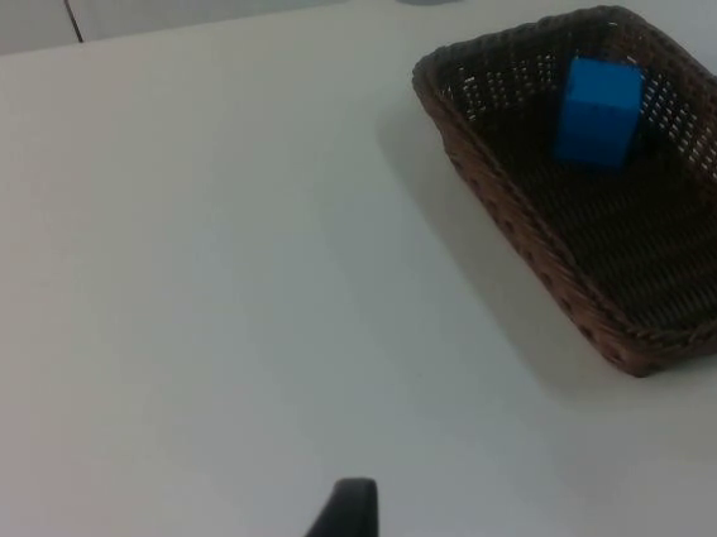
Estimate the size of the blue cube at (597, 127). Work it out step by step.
True size ≈ 6.8 cm
Endpoints: (591, 163), (608, 63)
Apparent size = √((608 - 591)² + (163 - 63)²) = 101 px
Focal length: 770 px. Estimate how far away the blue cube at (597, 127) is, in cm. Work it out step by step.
Depth = focal length × true size / apparent size = 770 × 6.8 / 101 = 51.8 cm
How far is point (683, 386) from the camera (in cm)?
46.1
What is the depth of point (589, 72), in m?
0.541
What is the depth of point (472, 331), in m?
0.488
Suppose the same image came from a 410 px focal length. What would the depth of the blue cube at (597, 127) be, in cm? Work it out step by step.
Depth = focal length × true size / apparent size = 410 × 6.8 / 101 = 27.6 cm
